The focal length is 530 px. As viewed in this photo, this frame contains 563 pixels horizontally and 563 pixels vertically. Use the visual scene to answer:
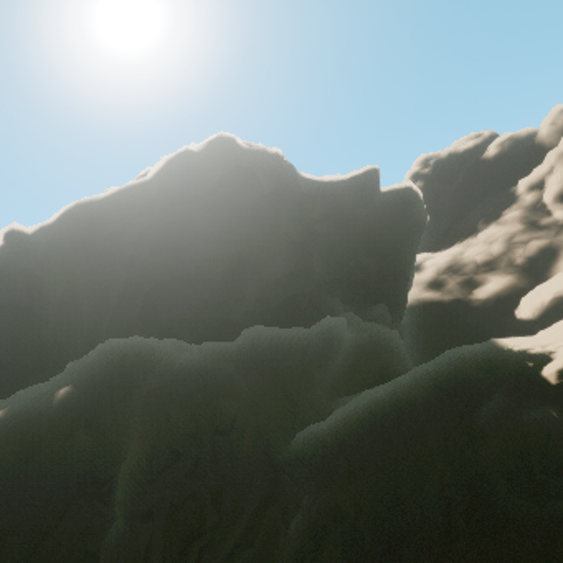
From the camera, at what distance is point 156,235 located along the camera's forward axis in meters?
40.2

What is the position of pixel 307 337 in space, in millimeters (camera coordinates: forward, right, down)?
(28710, 1207, 2915)

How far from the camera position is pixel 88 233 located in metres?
40.8

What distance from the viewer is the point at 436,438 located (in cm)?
2049

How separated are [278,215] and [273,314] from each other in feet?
29.3

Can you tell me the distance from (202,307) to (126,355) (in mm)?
17131

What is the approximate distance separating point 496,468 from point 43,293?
3760cm

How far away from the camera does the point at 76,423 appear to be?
67.8 feet

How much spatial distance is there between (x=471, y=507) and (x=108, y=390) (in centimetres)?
1396

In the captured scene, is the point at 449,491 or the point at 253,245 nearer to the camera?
the point at 449,491

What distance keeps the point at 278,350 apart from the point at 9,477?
1304 centimetres

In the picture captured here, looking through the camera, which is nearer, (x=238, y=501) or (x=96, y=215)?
(x=238, y=501)

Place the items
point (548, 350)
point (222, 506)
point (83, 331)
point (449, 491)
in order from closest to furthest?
point (449, 491) < point (222, 506) < point (548, 350) < point (83, 331)

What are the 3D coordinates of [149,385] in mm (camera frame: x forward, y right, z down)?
(21480, -5506, 4219)

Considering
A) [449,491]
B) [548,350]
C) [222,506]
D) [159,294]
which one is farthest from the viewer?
[159,294]

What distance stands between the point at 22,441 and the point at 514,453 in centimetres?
1730

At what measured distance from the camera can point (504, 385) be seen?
66.2ft

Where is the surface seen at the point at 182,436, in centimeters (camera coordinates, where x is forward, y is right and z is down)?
(2060, -395, 595)

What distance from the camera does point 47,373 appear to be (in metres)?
39.5

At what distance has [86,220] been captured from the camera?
136ft

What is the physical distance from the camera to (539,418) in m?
18.0

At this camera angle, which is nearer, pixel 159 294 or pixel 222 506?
pixel 222 506

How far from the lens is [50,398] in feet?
68.9
